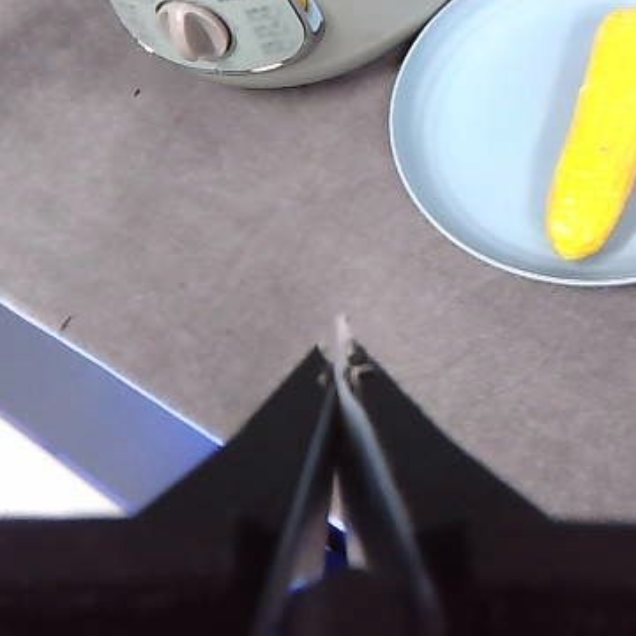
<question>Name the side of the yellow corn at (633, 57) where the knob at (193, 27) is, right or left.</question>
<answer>left</answer>
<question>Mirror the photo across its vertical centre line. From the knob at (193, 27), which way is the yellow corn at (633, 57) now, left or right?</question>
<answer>left</answer>
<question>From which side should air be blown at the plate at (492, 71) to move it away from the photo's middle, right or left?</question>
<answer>left</answer>
